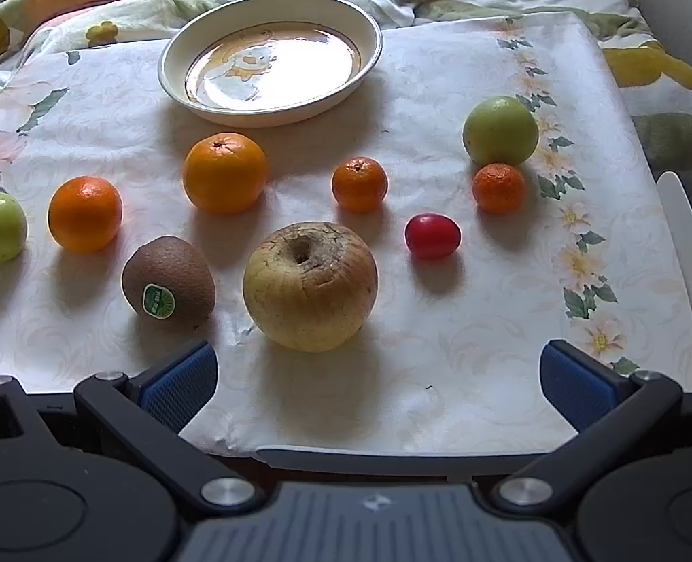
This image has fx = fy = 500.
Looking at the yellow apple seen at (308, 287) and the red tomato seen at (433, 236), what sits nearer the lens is the yellow apple.
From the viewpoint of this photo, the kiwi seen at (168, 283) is 274mm away.
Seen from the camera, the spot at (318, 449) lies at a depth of 243mm.
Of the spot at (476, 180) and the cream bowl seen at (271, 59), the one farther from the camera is the cream bowl seen at (271, 59).
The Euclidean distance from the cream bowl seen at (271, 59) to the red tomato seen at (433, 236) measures 249mm.
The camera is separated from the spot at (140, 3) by 783mm.
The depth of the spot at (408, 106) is 399mm.
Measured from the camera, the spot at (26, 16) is 817mm away.
